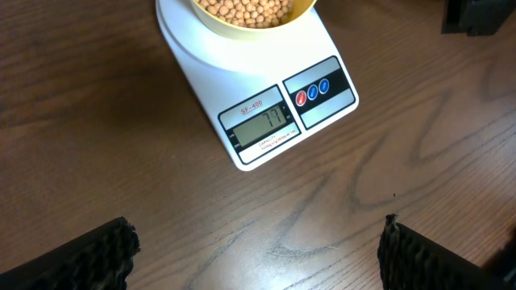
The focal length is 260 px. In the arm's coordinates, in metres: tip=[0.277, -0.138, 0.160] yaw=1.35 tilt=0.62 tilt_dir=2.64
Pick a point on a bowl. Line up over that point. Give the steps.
Bowl: pixel (237, 32)
Spot straight below the gripper: (225, 202)
Gap right in the image ≈ -0.001 m
Gap up in the image ≈ 0.131 m
Image right, in the arm's axes = (cos(yaw), sin(yaw)) = (cos(1.35), sin(1.35)) = (0.219, 0.976)
Image up, in the arm's axes = (-sin(yaw), cos(yaw)) = (-0.976, 0.219)
Move = gap right · image right + gap up · image up = -0.001 · (0.219, 0.976) + 0.131 · (-0.976, 0.219) = (-0.128, 0.028) m
New position = tip + move = (0.277, -0.138) + (-0.128, 0.028) = (0.149, -0.110) m
Length of the move = √((-0.128)² + 0.028²) = 0.131 m
Lined up before the move (within 0.02 m)? 0.131 ≥ 0.02, so no
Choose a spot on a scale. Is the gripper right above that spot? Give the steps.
Scale: pixel (272, 87)
Spot straight below the gripper: (225, 202)
Gap right in the image ≈ 0.041 m
Gap up in the image ≈ 0.112 m
Image right, in the arm's axes = (cos(yaw), sin(yaw)) = (cos(1.35), sin(1.35)) = (0.219, 0.976)
Image up, in the arm's axes = (-sin(yaw), cos(yaw)) = (-0.976, 0.219)
Move = gap right · image right + gap up · image up = 0.041 · (0.219, 0.976) + 0.112 · (-0.976, 0.219) = (-0.100, 0.065) m
New position = tip + move = (0.277, -0.138) + (-0.100, 0.065) = (0.177, -0.073) m
Length of the move = √((-0.100)² + 0.065²) = 0.119 m
Lined up (within 0.02 m)? 0.119 ≥ 0.02, so no
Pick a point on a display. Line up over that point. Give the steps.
Display: pixel (269, 120)
Spot straight below the gripper: (225, 202)
Gap right in the image ≈ 0.039 m
Gap up in the image ≈ 0.079 m
Image right, in the arm's axes = (cos(yaw), sin(yaw)) = (cos(1.35), sin(1.35)) = (0.219, 0.976)
Image up, in the arm's axes = (-sin(yaw), cos(yaw)) = (-0.976, 0.219)
Move = gap right · image right + gap up · image up = 0.039 · (0.219, 0.976) + 0.079 · (-0.976, 0.219) = (-0.069, 0.055) m
New position = tip + move = (0.277, -0.138) + (-0.069, 0.055) = (0.208, -0.083) m
Length of the move = √((-0.069)² + 0.055²) = 0.088 m
Lined up before the move (within 0.02 m)? 0.088 ≥ 0.02, so no
